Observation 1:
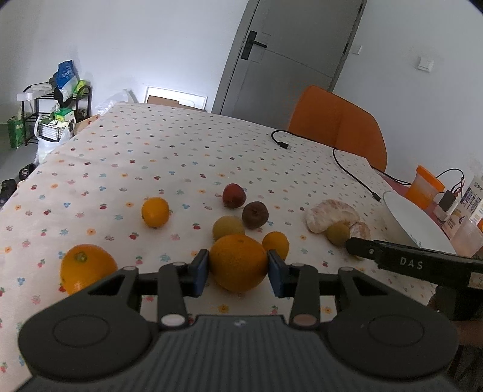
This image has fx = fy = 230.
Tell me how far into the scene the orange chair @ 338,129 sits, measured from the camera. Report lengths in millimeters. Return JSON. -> {"answer_mm": 777}
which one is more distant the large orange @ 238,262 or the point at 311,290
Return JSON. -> {"answer": "large orange @ 238,262"}
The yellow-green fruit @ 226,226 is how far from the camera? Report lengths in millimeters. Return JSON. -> {"answer_mm": 181}
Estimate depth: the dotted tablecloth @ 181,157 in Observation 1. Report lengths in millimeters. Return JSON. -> {"answer_mm": 288}
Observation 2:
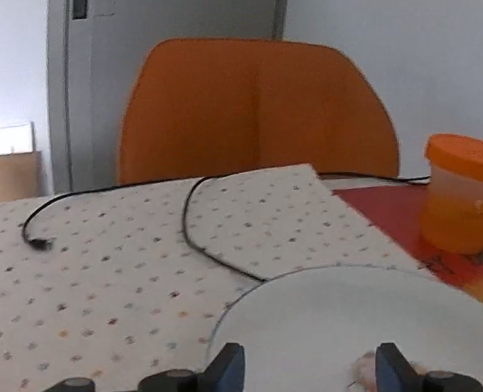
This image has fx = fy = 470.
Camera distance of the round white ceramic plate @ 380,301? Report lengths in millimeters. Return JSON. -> {"answer_mm": 314}
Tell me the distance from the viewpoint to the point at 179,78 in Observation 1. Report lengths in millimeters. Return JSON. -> {"answer_mm": 1414}
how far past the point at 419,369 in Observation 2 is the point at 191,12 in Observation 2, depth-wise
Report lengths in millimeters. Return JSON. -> {"answer_mm": 1321}
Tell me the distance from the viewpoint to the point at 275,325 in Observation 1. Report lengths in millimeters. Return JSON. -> {"answer_mm": 57}
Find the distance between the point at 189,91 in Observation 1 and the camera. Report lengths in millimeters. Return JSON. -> {"answer_mm": 1487}
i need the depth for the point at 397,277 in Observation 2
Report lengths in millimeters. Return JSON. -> {"answer_mm": 321}
